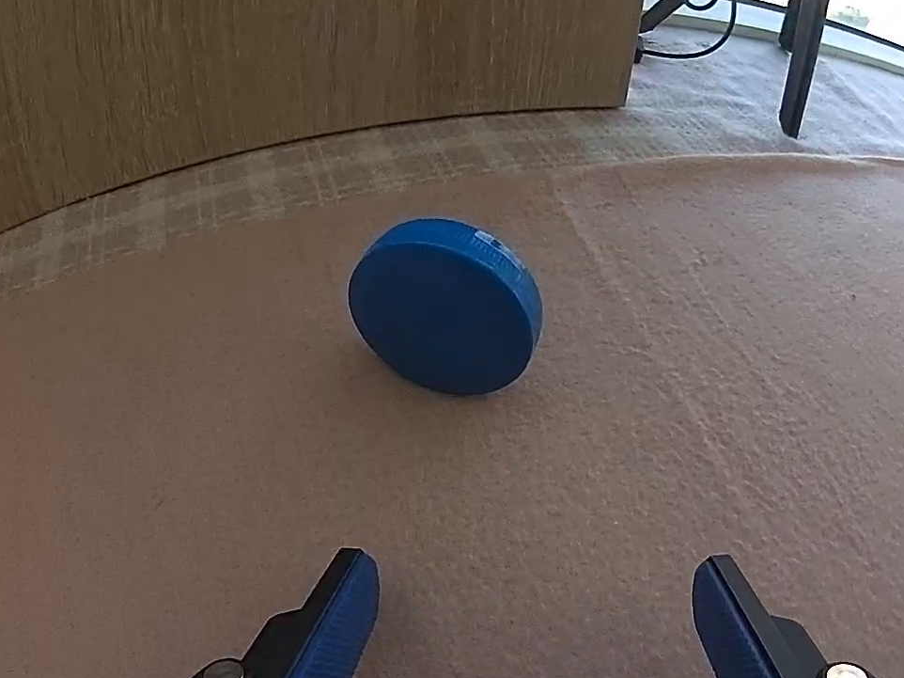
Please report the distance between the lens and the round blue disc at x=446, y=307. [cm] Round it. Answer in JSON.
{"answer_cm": 14}

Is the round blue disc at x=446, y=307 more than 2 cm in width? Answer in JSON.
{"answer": true}

